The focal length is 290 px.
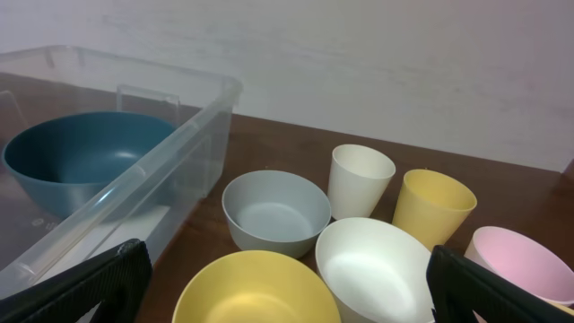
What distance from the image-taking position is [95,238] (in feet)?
0.528

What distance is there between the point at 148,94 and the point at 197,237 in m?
0.215

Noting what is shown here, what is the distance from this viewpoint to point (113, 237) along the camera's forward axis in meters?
0.187

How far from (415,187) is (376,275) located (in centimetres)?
11.6

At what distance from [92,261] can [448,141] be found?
662 millimetres

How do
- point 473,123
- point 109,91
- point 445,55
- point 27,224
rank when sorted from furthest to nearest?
1. point 473,123
2. point 445,55
3. point 109,91
4. point 27,224

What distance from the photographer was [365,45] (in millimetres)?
530

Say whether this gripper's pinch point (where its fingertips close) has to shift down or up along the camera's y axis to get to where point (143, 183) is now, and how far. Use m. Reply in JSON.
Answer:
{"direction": "up", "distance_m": 0.020}

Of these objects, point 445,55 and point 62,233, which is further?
point 445,55

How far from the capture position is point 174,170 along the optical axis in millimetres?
256

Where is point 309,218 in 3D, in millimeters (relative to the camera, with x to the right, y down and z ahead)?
(31, 72, 358)

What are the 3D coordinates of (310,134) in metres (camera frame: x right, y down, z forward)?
(0.054, -0.053, 0.596)

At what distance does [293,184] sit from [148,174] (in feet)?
0.677

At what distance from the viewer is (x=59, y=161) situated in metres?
0.341

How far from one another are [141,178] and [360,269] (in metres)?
0.239

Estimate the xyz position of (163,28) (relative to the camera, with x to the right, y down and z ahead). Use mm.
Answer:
(-229, -251, 550)

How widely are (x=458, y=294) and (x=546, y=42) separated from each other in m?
0.629

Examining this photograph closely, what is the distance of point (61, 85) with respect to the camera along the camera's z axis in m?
0.399

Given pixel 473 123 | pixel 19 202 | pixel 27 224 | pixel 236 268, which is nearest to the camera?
pixel 236 268

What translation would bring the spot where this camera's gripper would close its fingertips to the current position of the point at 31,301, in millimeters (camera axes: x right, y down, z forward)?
(-49, -7, -38)

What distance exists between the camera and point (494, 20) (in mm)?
489

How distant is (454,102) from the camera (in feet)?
1.848

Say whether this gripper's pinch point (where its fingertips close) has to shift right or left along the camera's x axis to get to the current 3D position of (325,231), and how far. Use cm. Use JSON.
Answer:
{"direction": "right", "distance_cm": 4.1}

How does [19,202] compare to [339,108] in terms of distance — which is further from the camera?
[339,108]

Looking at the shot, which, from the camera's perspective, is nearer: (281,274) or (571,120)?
(281,274)

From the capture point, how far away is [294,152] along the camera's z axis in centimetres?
51.9

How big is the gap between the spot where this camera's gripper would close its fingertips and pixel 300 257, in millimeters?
231
